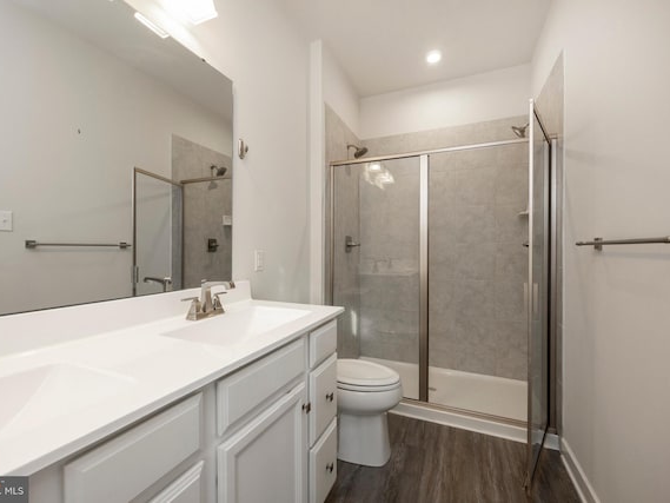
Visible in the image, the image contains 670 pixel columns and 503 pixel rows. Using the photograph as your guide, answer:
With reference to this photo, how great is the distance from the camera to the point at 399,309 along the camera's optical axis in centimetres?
255

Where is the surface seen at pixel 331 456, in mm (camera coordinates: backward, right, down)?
(-1353, -18, 905)

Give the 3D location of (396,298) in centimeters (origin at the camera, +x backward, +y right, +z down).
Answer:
(-257, 50, 39)

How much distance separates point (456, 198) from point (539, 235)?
3.32ft

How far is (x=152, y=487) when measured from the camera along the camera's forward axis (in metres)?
0.57

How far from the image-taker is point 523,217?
7.94 ft

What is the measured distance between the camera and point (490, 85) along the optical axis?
2644mm

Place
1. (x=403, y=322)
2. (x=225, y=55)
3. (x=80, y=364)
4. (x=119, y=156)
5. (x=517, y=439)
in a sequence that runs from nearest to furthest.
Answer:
(x=80, y=364) < (x=119, y=156) < (x=225, y=55) < (x=517, y=439) < (x=403, y=322)

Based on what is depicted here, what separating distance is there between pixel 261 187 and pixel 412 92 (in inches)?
77.6

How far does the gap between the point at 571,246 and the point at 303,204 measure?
1.61 metres

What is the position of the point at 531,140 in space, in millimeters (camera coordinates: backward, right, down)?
(-1426, 890, -502)

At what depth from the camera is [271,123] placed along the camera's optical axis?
1790mm

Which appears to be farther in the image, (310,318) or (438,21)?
(438,21)

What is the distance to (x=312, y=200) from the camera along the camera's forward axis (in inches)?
90.4

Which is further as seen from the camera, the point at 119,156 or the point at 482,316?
the point at 482,316

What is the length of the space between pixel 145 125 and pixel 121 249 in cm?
47

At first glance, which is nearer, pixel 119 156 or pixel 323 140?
pixel 119 156

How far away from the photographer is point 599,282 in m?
1.33

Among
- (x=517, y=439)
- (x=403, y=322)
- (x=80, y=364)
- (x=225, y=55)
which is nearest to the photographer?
(x=80, y=364)

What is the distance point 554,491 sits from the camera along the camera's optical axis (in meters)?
1.49

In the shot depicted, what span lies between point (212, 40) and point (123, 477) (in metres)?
1.60

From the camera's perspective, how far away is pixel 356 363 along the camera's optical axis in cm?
195

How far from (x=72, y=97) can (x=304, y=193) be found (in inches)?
57.4
